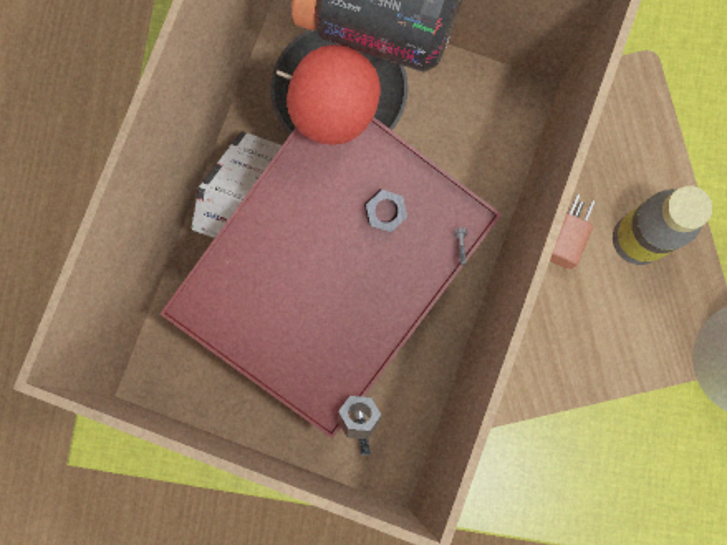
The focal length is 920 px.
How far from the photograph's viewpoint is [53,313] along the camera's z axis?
0.52 metres

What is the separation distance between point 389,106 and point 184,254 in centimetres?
20.6

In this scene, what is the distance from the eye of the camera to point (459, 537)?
1.53 metres

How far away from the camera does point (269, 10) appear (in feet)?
2.57

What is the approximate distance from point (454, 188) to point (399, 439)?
20.8cm

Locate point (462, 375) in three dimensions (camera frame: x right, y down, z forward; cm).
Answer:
(7.4, 7.6, 68.9)

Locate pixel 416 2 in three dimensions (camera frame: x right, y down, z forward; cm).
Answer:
(3.1, -15.7, 54.7)

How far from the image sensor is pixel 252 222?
64.1 cm

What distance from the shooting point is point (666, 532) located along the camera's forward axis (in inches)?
28.59

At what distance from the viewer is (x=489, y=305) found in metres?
0.69

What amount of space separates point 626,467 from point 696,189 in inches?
8.86

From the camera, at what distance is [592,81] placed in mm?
594

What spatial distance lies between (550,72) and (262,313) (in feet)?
1.04

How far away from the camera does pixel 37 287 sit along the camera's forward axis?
1581mm

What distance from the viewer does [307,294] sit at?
648 millimetres

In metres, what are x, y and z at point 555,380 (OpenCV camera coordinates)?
(0.153, 0.086, 0.742)
